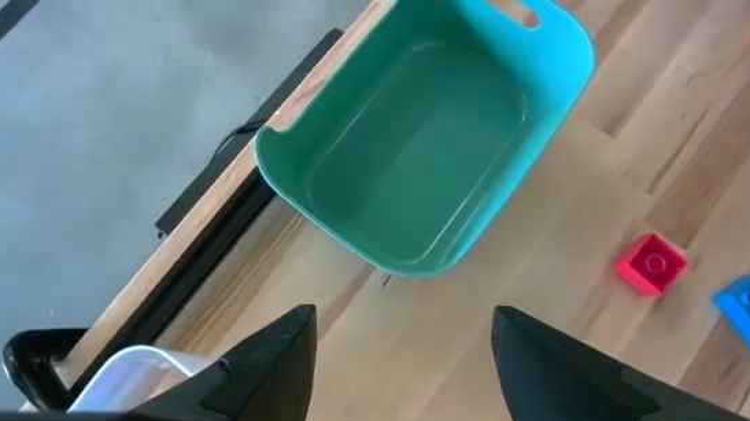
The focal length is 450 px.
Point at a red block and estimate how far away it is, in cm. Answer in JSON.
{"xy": [650, 265], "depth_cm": 31.2}
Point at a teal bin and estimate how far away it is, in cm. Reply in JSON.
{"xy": [403, 157], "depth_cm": 34.0}
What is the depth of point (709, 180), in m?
0.339
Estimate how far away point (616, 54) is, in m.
0.359
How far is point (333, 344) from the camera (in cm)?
32.0
